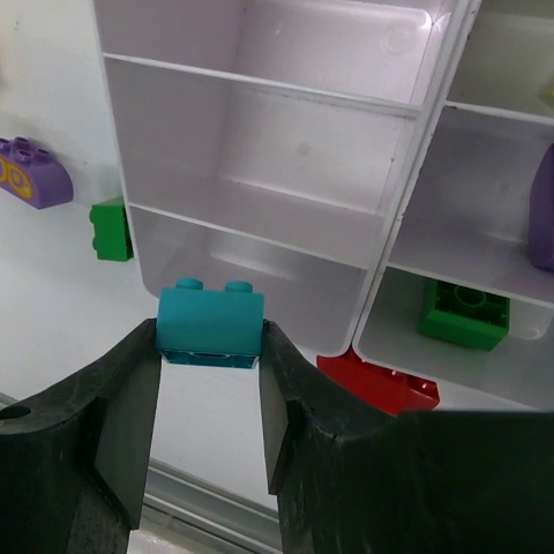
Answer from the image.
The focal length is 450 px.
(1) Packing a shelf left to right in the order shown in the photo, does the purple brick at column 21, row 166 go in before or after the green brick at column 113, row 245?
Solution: before
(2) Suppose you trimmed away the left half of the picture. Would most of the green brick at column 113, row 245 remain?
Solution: no
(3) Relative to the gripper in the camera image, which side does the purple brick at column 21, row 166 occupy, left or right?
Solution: left
